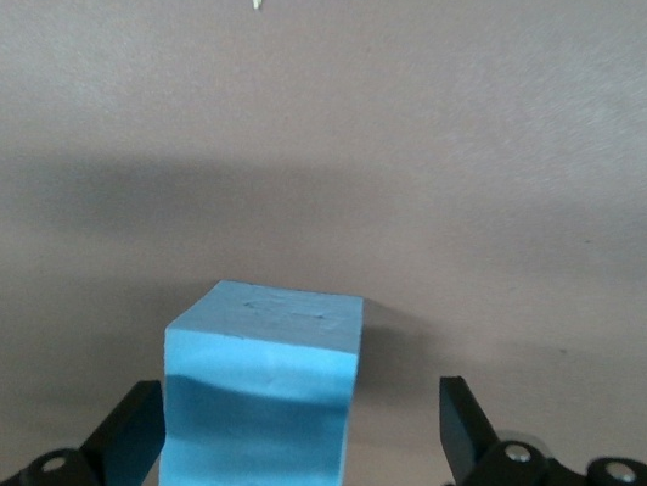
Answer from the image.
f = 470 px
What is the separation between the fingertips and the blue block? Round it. 3 centimeters.
